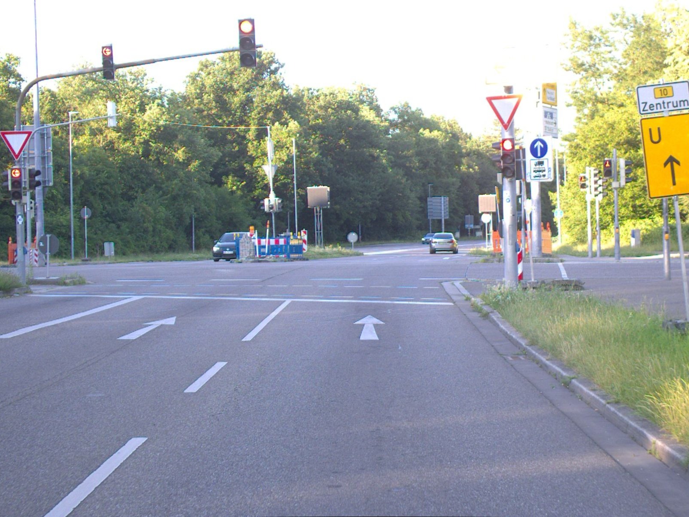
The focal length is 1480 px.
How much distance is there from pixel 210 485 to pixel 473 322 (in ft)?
47.4

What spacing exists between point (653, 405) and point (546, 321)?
847cm

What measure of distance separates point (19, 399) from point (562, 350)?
642 centimetres

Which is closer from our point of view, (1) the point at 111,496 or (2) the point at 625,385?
(1) the point at 111,496

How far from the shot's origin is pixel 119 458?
32.0 ft

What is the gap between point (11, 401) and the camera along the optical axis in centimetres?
1287

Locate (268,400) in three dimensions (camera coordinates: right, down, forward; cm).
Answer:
(-66, 124, 1297)

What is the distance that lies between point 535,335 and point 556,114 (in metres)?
38.5

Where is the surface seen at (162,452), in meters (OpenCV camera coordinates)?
(-1.22, 1.30, 9.95)

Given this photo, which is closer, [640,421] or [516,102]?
[640,421]

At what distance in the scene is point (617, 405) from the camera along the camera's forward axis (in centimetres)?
1186

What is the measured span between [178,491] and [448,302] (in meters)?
19.5

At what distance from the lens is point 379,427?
36.5 feet

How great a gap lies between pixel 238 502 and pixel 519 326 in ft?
44.1

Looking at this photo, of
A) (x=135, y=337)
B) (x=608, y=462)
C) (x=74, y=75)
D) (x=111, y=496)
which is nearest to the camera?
(x=111, y=496)

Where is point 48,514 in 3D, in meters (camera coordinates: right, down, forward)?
(-1.57, 1.35, 7.85)

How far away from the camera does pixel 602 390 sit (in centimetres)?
1285

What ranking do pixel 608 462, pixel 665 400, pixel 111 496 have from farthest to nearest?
pixel 665 400 > pixel 608 462 > pixel 111 496

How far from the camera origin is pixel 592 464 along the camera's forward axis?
372 inches

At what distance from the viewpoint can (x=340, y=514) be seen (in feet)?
25.5

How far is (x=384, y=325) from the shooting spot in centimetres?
2235

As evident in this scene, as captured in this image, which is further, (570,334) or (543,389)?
(570,334)

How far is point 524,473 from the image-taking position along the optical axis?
30.0ft
